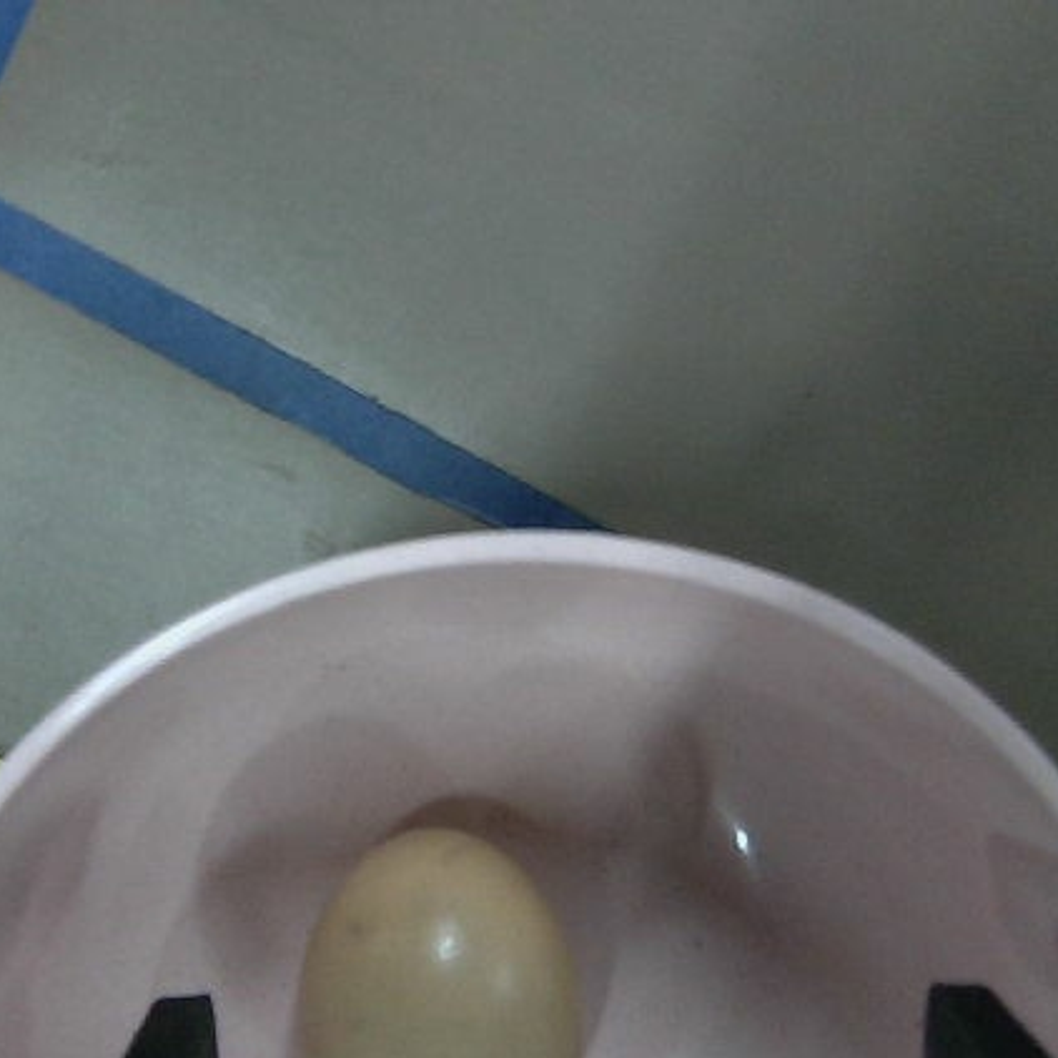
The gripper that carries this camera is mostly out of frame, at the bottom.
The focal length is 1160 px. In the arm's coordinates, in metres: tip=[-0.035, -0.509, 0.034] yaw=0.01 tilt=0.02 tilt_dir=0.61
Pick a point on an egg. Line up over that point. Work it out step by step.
Egg: pixel (442, 1016)
Spot straight below the gripper: (559, 1000)
Gap right in the image ≈ -0.017 m
Gap up in the image ≈ -0.001 m
Image right, in the arm's axes = (cos(yaw), sin(yaw)) = (cos(0.01), sin(0.01)) = (1.000, 0.010)
Image up, in the arm's axes = (-sin(yaw), cos(yaw)) = (-0.010, 1.000)
Move = gap right × image right + gap up × image up = -0.017 × (1.000, 0.010) + (-0.001) × (-0.010, 1.000) = (-0.017, -0.001) m
New position = tip + move = (-0.035, -0.509) + (-0.017, -0.001) = (-0.052, -0.510) m
Length of the move = √((-0.017)² + (-0.001)²) = 0.017 m
Lined up already (within 0.02 m)? 0.017 < 0.02, so yes
